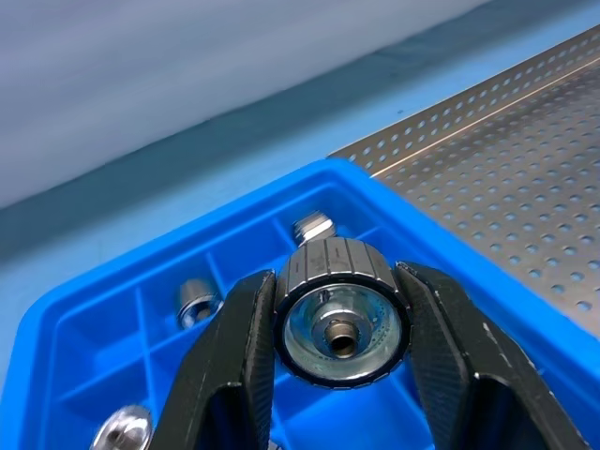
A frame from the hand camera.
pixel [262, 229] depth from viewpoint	25.9 centimetres
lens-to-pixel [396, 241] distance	21.9 centimetres
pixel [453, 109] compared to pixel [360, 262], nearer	pixel [360, 262]
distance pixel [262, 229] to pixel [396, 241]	9.2 centimetres
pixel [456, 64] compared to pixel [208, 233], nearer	pixel [208, 233]
